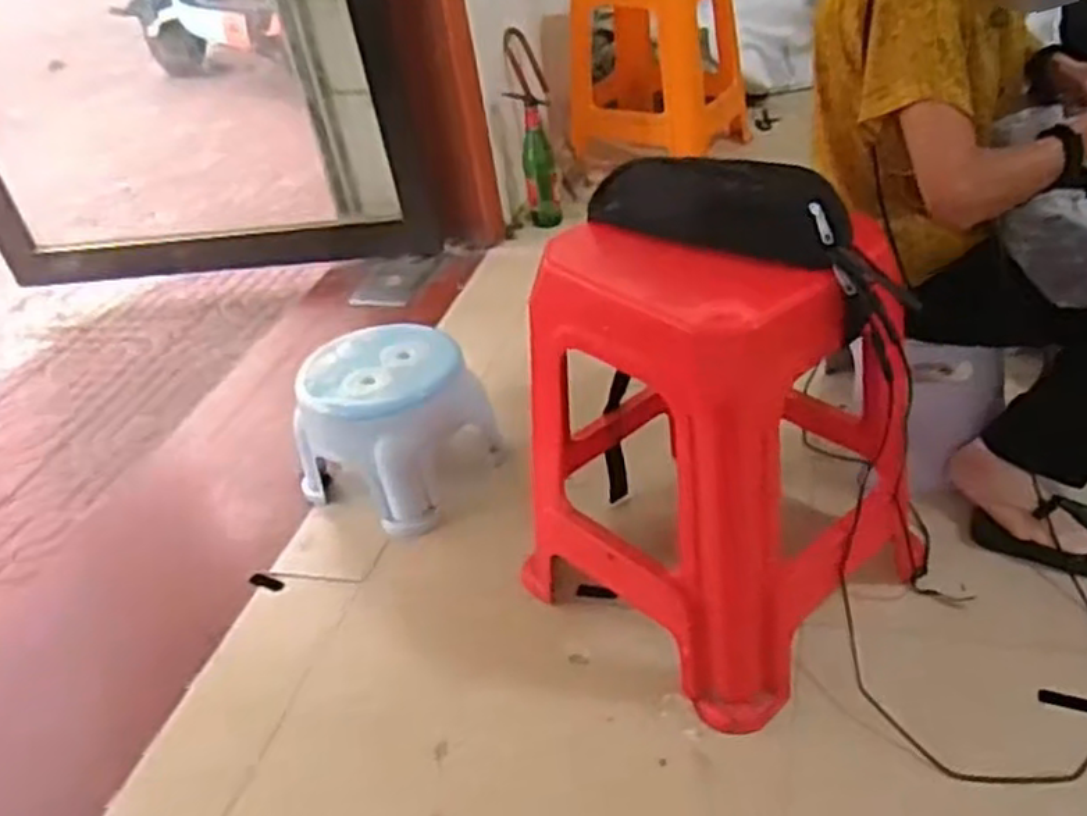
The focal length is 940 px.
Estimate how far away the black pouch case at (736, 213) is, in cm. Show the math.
Endpoints: (597, 185), (853, 237)
Real size ≈ 26.7 cm
Size in pixels = sqrt((853 - 597)^2 + (237 - 185)^2) = 261 px
Distance = focal length * real size / size in pixels = 940 * 26.7 / 261 = 96.2 cm
